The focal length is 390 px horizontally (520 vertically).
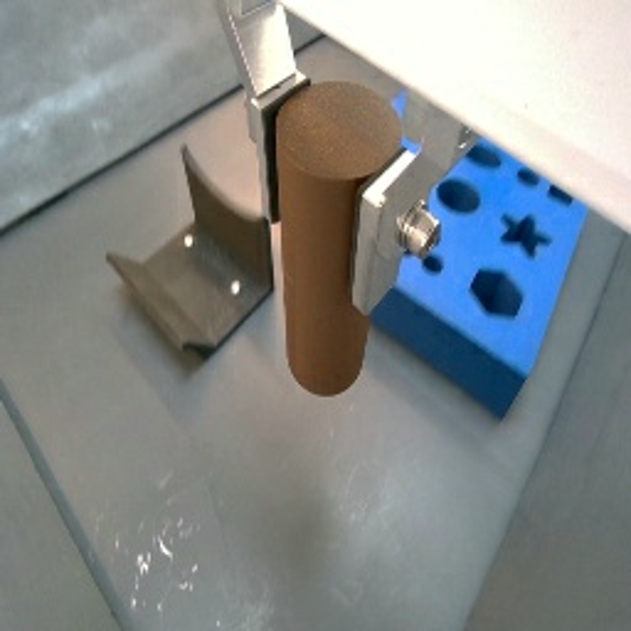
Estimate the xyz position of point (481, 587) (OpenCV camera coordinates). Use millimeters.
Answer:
(118, 139, 259)

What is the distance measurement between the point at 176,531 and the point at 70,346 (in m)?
0.178

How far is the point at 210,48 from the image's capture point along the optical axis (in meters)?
0.568

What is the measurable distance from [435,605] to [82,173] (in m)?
0.506

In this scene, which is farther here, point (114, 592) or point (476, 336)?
point (476, 336)

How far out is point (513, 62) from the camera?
66mm

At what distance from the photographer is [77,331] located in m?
0.366

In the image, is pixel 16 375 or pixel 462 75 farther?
pixel 16 375

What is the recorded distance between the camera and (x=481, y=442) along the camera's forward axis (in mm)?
310

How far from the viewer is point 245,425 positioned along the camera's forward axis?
0.318 m

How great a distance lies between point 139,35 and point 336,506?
0.518 metres

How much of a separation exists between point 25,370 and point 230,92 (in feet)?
1.314

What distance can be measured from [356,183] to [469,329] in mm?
223

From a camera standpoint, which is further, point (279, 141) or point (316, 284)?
point (316, 284)

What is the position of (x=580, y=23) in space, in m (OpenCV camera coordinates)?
(0.044, -0.036, 0.062)

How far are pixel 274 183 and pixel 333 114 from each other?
29mm

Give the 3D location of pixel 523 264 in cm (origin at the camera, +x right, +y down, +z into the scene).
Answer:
(18.9, -3.3, 33.5)

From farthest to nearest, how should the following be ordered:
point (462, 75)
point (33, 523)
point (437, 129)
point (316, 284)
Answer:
point (33, 523) → point (316, 284) → point (437, 129) → point (462, 75)

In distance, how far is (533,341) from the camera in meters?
0.296

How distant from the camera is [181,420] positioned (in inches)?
12.59

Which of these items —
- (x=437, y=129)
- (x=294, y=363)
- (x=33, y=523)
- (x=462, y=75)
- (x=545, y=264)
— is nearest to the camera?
(x=462, y=75)

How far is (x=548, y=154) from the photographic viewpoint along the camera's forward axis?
0.065 metres

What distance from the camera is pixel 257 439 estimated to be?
0.312 metres
